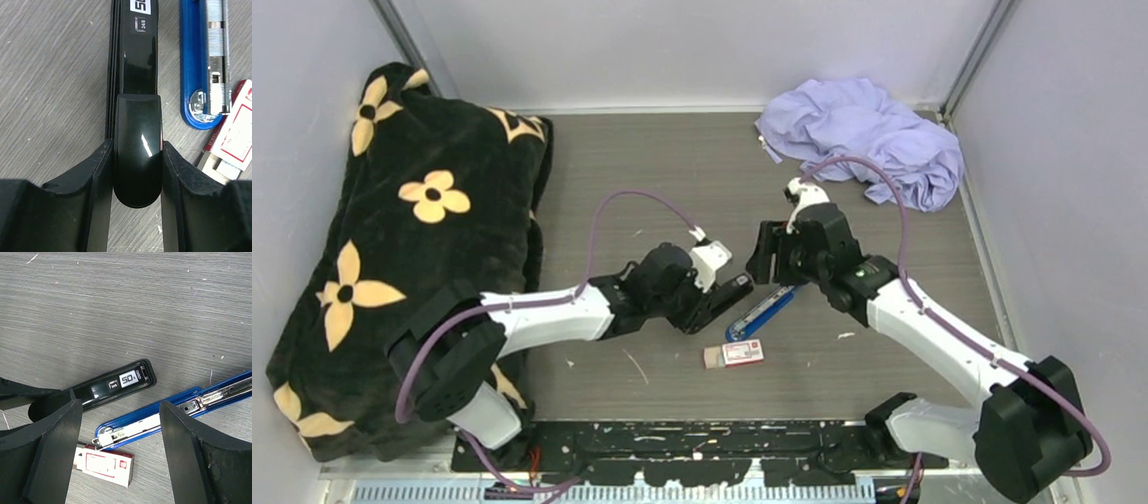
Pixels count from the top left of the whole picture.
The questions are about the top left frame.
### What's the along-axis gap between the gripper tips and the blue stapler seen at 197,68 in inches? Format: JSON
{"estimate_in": 2.4}

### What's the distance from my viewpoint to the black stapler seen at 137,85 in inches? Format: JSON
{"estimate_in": 5.2}

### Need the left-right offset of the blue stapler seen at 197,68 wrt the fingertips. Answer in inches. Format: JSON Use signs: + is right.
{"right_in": 2.0}

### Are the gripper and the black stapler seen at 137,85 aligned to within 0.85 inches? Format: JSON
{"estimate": false}

